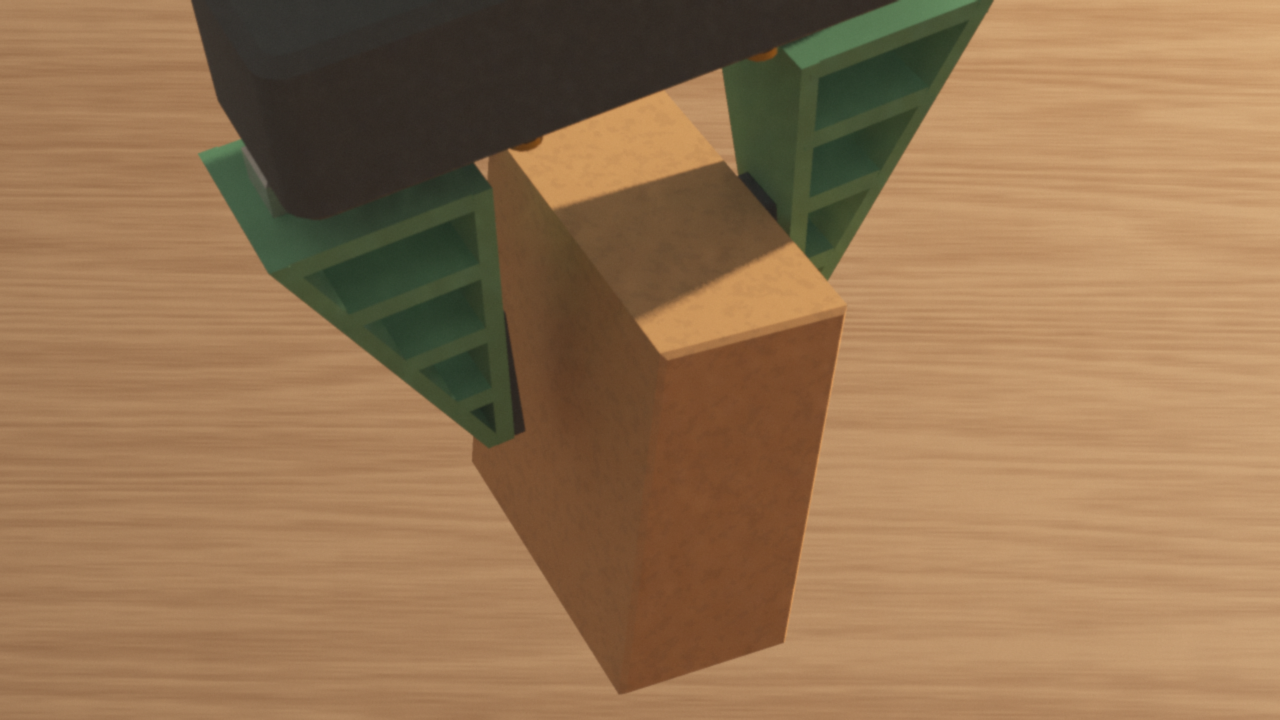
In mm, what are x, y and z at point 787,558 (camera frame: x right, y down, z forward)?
(22, 30, 351)

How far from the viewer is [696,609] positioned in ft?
1.142

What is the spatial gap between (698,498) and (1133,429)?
0.246 m

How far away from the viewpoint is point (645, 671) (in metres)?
0.352

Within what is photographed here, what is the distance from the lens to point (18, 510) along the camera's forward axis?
1.759 feet

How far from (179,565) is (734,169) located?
17.7cm

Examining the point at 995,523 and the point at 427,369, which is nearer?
the point at 427,369

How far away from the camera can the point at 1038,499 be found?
54.0 centimetres

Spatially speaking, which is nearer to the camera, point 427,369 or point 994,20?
point 427,369

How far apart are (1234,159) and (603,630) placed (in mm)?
314

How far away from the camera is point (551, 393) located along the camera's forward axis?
0.350 metres

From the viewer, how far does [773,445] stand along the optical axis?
0.332 meters

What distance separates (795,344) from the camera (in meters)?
0.321

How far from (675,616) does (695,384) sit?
46 mm

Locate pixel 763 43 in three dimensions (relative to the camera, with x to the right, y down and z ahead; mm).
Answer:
(16, -41, 300)

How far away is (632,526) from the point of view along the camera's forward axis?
33.3 centimetres

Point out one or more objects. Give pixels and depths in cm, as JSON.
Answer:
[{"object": "box", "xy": [658, 390], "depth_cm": 31.4}]

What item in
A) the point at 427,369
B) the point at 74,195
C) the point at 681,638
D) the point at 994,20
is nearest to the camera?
the point at 427,369
